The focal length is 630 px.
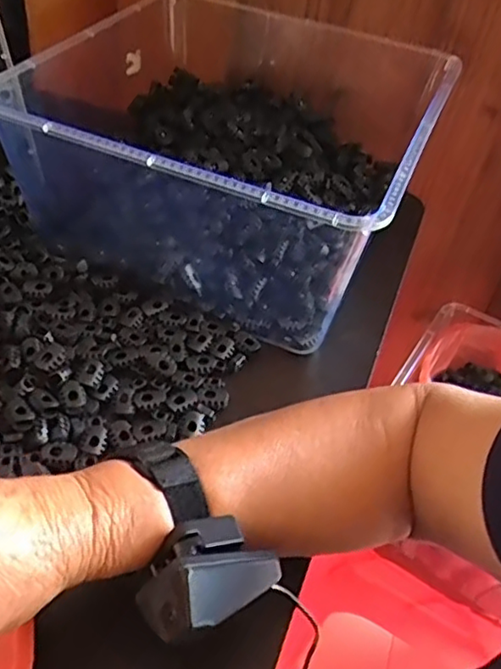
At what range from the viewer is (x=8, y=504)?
25.6 centimetres

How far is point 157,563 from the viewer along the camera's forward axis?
0.29 m

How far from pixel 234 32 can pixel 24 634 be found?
21.29 inches

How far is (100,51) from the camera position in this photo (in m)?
0.75

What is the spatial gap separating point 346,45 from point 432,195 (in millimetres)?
273

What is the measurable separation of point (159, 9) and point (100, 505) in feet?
1.64

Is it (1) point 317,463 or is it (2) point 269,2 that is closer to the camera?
(1) point 317,463

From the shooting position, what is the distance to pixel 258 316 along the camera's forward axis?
0.50 meters

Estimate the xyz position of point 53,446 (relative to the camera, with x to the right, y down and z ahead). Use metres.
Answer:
(-0.125, 0.071, 0.401)

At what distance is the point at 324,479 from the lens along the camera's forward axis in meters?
0.34

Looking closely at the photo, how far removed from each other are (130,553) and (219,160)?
0.35 m

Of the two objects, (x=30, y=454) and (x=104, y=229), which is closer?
(x=30, y=454)

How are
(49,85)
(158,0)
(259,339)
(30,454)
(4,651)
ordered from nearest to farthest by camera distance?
(4,651)
(30,454)
(259,339)
(158,0)
(49,85)

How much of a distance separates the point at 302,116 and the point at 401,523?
40.3cm

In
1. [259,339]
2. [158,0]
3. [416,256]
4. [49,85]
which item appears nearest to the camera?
[259,339]

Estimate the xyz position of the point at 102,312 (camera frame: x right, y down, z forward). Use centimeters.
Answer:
(-11.5, -1.7, 48.8)

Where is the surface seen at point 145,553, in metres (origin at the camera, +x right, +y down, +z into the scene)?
(-0.048, 0.099, 0.288)

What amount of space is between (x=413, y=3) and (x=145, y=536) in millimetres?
535

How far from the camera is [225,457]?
32.5 centimetres

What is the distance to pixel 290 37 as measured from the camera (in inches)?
23.39

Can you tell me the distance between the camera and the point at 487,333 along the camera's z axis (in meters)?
0.75

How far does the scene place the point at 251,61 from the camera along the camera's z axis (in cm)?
62.6

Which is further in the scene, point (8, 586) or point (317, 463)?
point (317, 463)
